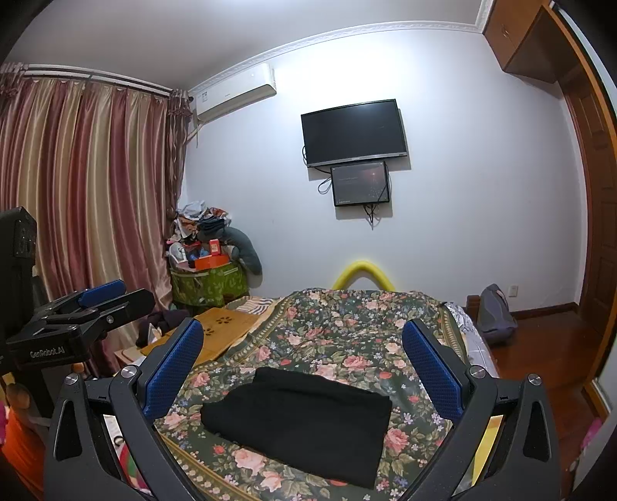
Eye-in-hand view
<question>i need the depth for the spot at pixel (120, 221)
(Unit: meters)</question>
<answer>about 1.46 m</answer>
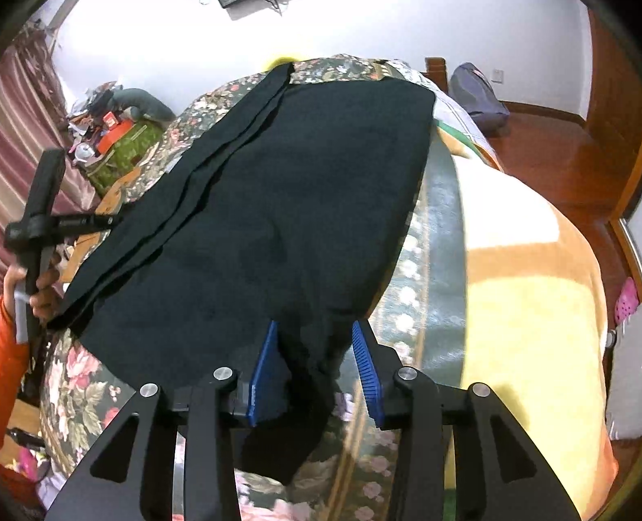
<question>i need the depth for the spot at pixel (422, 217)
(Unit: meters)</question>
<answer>about 0.17 m</answer>
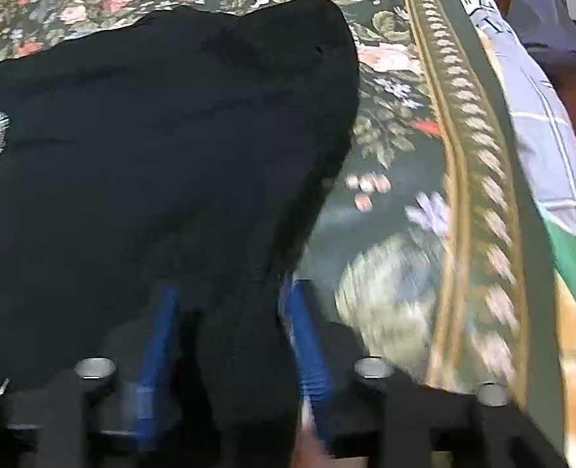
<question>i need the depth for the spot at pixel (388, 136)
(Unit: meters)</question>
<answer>about 0.18 m</answer>
